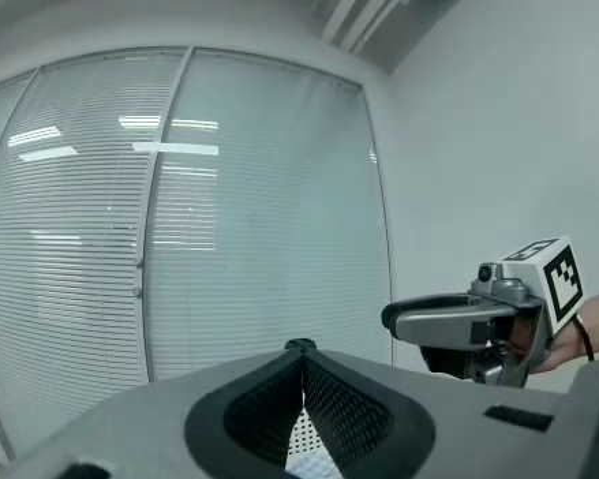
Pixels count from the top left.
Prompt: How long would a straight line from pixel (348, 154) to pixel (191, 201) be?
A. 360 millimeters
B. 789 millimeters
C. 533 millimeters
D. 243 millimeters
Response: B.

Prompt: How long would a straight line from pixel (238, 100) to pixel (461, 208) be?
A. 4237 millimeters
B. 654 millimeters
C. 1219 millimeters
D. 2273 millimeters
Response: C.

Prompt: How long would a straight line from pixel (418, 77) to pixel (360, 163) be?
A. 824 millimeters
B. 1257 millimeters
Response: A.

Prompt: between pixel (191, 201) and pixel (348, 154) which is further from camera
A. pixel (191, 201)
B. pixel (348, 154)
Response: B.

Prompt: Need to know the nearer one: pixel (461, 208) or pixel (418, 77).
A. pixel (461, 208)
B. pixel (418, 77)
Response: A.

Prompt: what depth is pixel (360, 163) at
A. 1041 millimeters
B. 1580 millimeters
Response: A.

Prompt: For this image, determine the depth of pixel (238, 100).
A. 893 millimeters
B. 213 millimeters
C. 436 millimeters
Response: A.

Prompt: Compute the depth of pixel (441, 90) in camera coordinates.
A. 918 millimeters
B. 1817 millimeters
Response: A.

